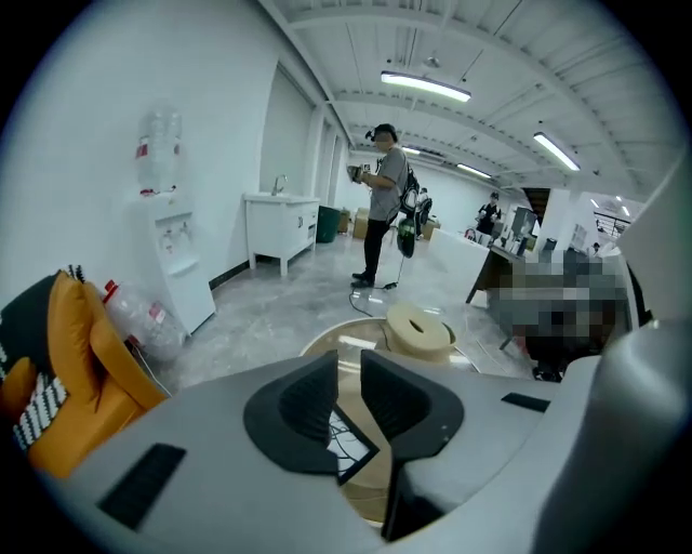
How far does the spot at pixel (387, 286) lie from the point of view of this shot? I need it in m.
1.80
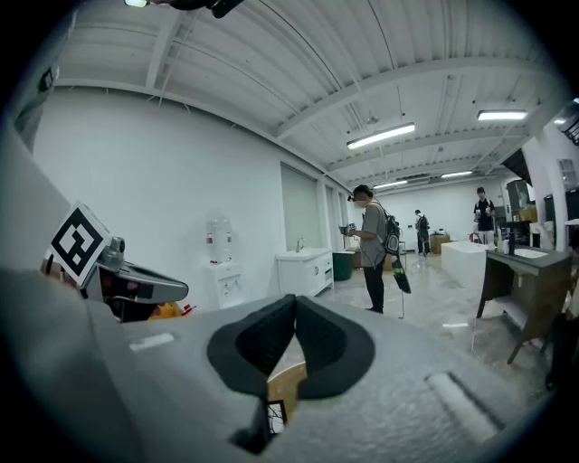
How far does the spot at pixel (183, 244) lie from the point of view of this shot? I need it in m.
1.17
